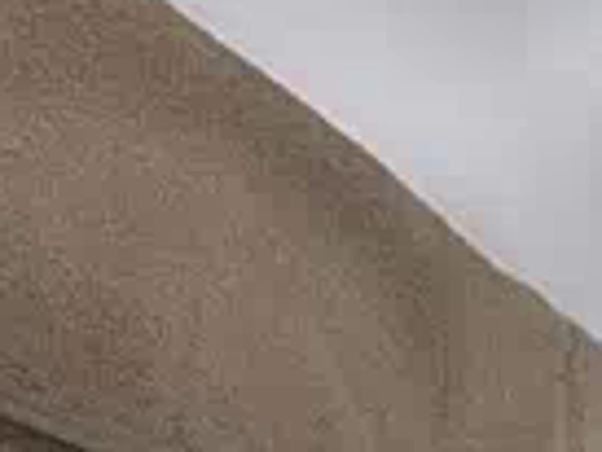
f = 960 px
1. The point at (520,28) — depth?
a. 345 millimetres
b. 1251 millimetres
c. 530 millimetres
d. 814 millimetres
c
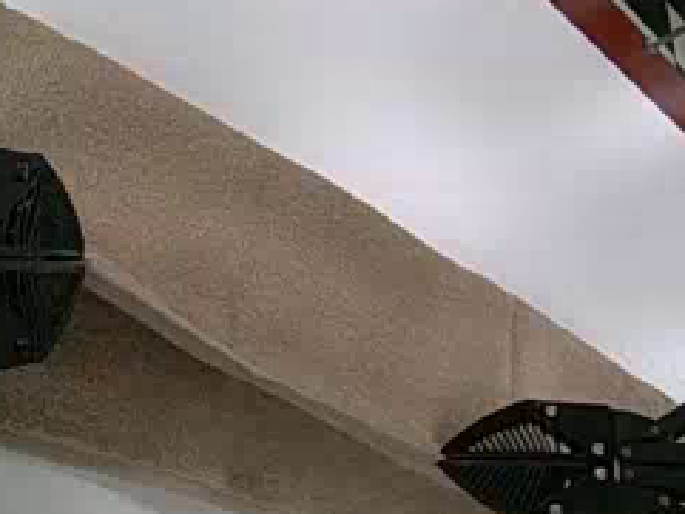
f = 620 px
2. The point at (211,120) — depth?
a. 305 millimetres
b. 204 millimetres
a
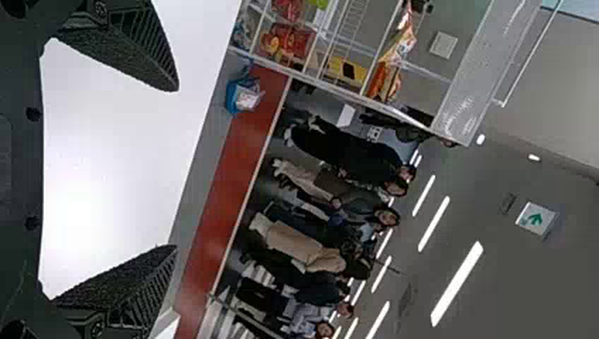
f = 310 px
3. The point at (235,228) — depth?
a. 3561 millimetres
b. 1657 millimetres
a
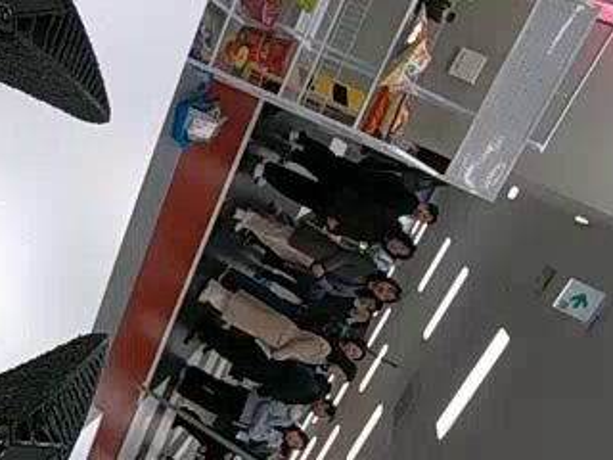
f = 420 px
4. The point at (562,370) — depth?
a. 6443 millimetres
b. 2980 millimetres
b
